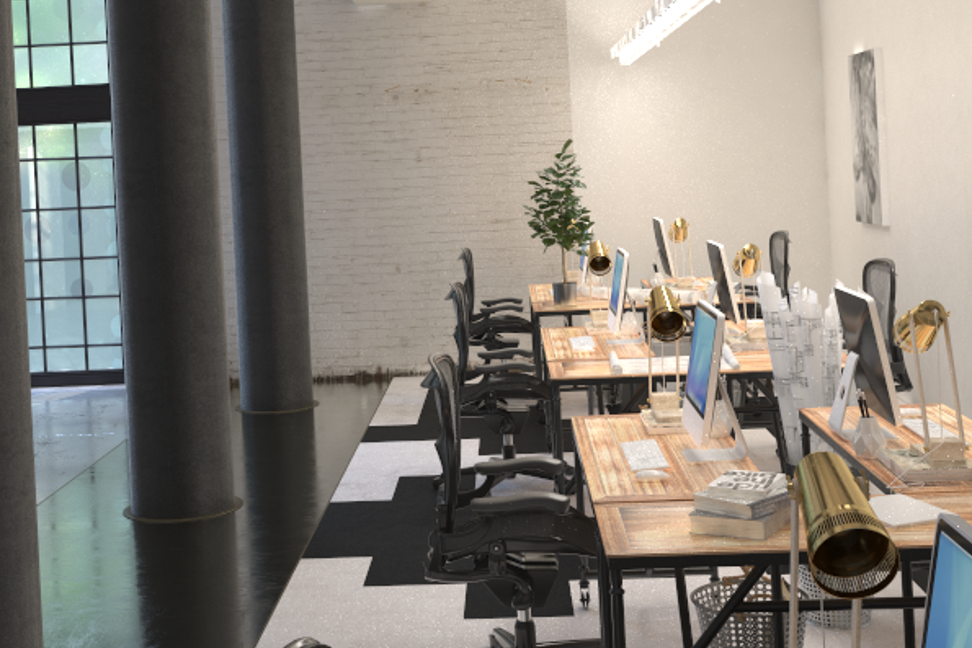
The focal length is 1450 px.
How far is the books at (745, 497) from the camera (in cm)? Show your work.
Edges: (693, 496), (789, 500)
Real span ≈ 25.1 cm
Span in pixels = √((789 - 693)² + (500 - 496)²) = 96 px
Depth = focal length × real span / span in pixels = 1450 × 25.1 / 96 = 379.1 cm
